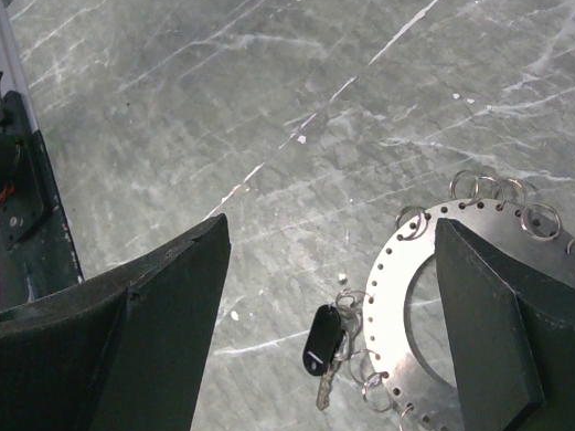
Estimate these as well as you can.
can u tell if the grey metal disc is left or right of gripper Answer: right
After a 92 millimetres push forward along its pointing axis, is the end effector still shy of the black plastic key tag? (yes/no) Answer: no
